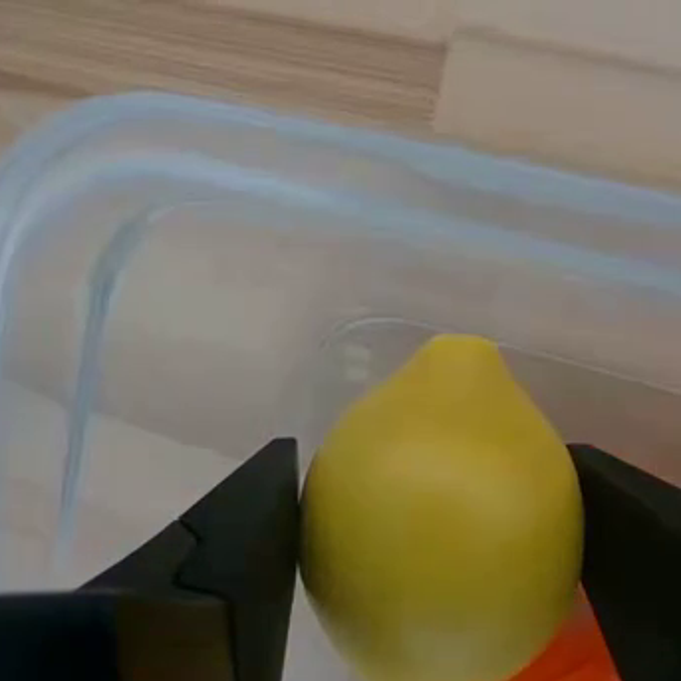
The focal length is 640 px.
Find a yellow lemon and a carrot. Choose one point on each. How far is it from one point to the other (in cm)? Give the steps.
Yellow lemon: at (443, 505), depth ~ 8.6 cm
Carrot: at (578, 676), depth ~ 11.1 cm
Gap in the image plane ~ 4.5 cm
Depth gap = 11.1 - 8.6 = 2.5 cm
Straight-line distance = sqrt(gap in the image plane**2 + depth gap**2) = sqrt(4.5**2 + 2.5**2) = 5.1 cm
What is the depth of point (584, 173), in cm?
12.8
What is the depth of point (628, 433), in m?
0.13
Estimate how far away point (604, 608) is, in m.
0.09
